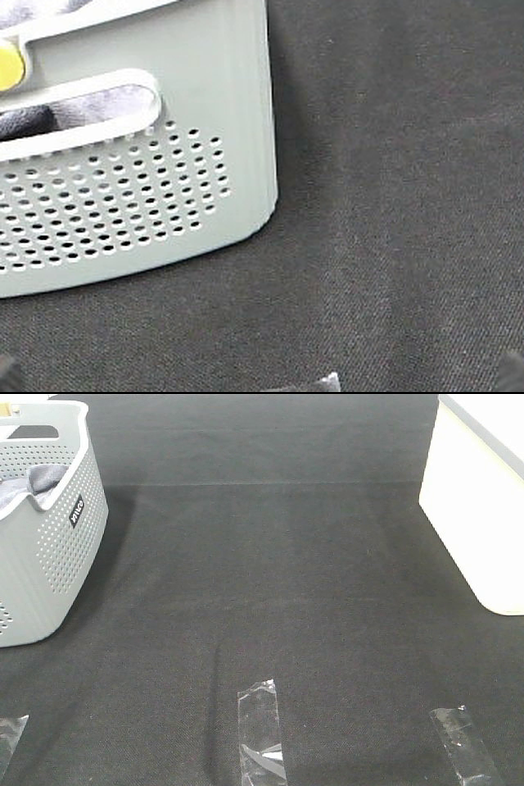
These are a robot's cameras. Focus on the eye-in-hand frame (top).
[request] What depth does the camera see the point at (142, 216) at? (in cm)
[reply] 40.4 cm
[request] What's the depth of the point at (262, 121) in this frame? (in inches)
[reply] 15.5 in
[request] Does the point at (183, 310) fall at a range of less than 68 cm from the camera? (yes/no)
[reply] yes
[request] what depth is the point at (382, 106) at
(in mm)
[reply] 525 mm
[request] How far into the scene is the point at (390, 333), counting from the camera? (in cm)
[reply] 40.3 cm
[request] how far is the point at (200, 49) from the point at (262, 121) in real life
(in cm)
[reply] 7.1 cm
